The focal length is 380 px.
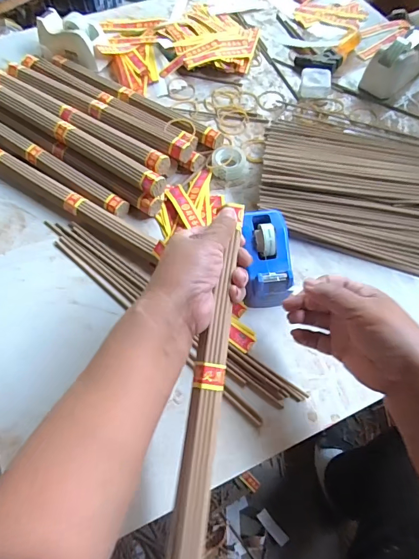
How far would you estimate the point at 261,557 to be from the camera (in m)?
0.677

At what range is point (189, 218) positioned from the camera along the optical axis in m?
0.471

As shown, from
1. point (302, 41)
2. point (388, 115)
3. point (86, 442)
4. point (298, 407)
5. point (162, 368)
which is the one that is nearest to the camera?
point (86, 442)

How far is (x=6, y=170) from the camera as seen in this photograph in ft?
1.696

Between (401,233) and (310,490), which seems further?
(310,490)

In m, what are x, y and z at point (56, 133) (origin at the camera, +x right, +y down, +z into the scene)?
(-0.200, -0.191, 0.504)

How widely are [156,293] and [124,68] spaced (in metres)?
0.508

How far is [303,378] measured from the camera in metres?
0.396

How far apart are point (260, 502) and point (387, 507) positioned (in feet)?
1.283

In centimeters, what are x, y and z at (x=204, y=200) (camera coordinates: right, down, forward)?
(-0.7, -10.0, 48.9)

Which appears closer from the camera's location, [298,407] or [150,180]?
[298,407]

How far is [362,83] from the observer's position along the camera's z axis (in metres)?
0.607

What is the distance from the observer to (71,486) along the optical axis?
0.226 meters

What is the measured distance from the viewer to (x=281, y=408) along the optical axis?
38.0cm

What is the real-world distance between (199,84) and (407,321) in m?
0.500

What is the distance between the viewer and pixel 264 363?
0.399 metres

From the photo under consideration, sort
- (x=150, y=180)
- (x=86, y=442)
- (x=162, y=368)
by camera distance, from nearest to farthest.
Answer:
(x=86, y=442), (x=162, y=368), (x=150, y=180)

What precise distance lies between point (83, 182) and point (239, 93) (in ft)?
0.948

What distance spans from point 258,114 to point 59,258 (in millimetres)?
362

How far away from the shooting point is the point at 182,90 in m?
0.609

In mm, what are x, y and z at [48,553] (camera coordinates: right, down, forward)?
(-87, 149, 208)

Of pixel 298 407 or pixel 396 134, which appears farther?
pixel 396 134

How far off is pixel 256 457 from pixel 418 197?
360 millimetres
